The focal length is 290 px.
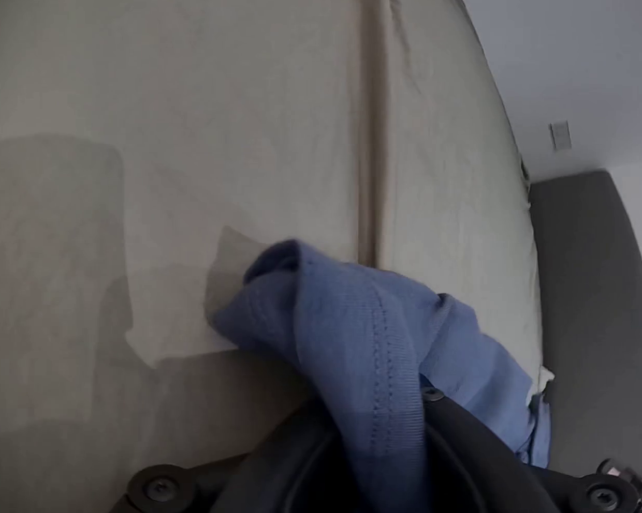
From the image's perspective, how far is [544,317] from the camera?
92.8cm

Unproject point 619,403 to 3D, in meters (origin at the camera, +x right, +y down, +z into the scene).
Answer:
(0.960, 0.537, 0.544)

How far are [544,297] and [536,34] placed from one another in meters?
1.147

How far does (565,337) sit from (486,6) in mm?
1380

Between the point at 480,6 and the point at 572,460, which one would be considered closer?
the point at 572,460

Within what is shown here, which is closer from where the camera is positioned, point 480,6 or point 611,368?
point 611,368

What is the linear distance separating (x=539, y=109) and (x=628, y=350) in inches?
45.21

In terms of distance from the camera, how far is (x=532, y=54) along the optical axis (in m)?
0.817

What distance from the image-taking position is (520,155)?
4.005 feet

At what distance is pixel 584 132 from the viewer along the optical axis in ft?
3.146

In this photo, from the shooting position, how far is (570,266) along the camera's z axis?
0.946 metres

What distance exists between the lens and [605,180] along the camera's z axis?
38.64 inches

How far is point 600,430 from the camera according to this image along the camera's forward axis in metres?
0.549

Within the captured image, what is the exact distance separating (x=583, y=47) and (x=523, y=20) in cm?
29.9

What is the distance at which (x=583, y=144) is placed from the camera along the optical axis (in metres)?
1.005

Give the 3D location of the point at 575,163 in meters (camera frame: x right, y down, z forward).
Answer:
(1.343, -0.509, 1.114)

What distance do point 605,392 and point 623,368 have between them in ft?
0.365

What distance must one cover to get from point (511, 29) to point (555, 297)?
116.6 centimetres

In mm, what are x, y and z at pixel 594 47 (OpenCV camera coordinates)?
(1075, -901, 628)

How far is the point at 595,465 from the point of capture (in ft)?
1.622
